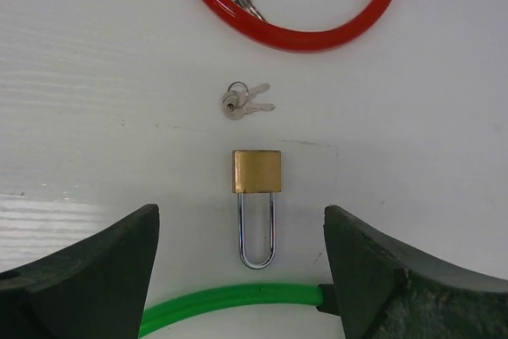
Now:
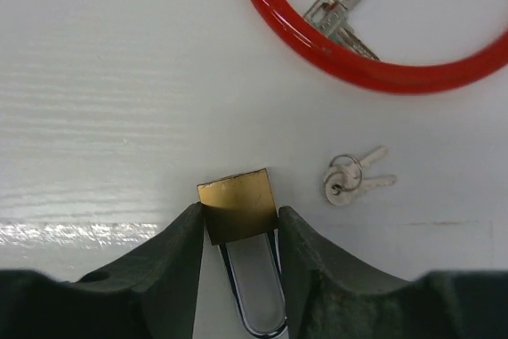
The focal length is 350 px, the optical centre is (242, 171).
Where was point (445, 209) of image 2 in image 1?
[307, 133]
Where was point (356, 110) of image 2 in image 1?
[249, 56]
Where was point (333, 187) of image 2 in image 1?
[228, 105]
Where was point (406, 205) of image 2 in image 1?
[279, 126]
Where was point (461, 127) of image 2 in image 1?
[321, 78]
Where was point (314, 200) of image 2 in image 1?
[214, 114]
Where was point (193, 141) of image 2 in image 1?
[127, 59]
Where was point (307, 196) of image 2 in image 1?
[209, 110]
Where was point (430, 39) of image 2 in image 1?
[304, 16]
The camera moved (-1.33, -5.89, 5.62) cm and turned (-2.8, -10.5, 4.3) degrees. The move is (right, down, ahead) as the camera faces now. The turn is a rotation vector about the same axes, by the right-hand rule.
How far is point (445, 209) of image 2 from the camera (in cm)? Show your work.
Match in image 1: (307, 133)
Lens distortion: small
Corrected for the turn = (307, 133) rotated by (2.8, 10.5, -4.3) degrees = (373, 106)
Disparity in y = 106 - 209 = -103 px
Pixels from centre = 106 - 171 = -65 px
Depth = (focal length * move down - pixels from centre * move ahead) / disparity = (350 * (-5.89) - (-65) * 5.62) / (-103) = (-2061.5 - (-365.3)) / (-103) = -1696.2 / (-103) = 16.5 cm
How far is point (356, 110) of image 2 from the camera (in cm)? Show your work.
Match in image 1: (249, 56)
Lens distortion: small
Corrected for the turn = (249, 56) rotated by (2.8, 10.5, -4.3) degrees = (305, 32)
Disparity in y = 32 - 110 = -78 px
Pixels from centre = 32 - 171 = -139 px
Depth = (focal length * move down - pixels from centre * move ahead) / disparity = (350 * (-5.89) - (-139) * 5.62) / (-78) = (-2061.5 - (-781.18)) / (-78) = -1280.32 / (-78) = 16.4 cm
